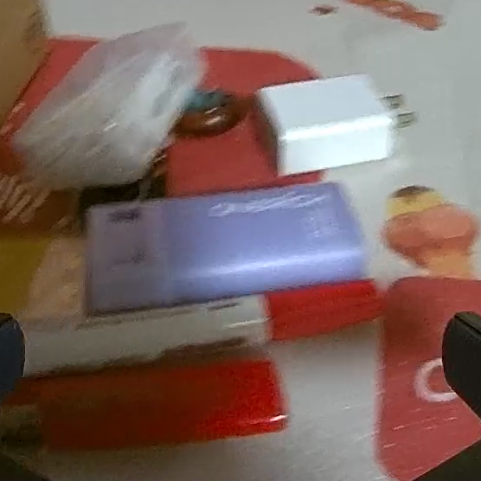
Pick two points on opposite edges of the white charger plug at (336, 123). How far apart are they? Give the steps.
Actual size ≈ 3.8 cm
Endpoints: (330, 78), (343, 166)
Size in the image = sqrt((343 - 330)^2 + (166 - 78)^2) = 89 px
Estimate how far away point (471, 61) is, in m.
0.328
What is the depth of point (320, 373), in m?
0.192
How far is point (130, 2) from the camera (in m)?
0.381
